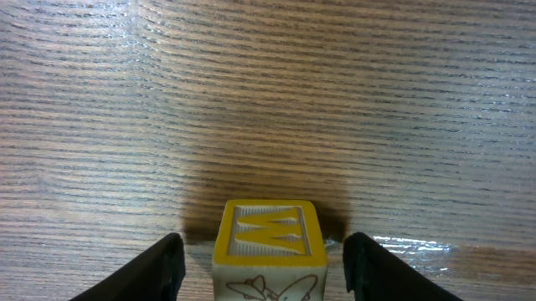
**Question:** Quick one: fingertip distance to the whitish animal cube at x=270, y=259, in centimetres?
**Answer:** 2.7 cm

